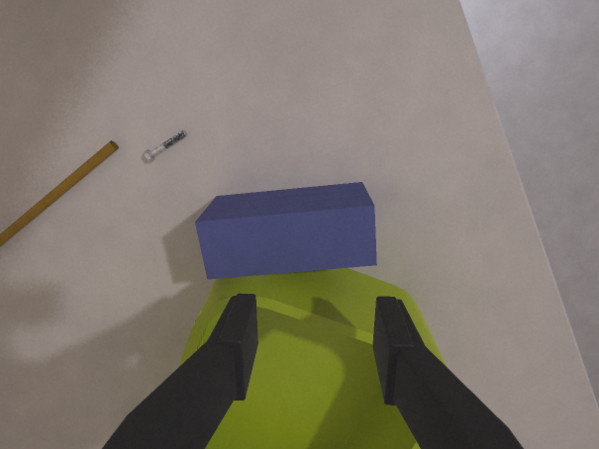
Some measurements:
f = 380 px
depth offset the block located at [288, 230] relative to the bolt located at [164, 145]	-29 millimetres
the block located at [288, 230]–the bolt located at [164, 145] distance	92 millimetres
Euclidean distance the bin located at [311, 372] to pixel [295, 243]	130 millimetres
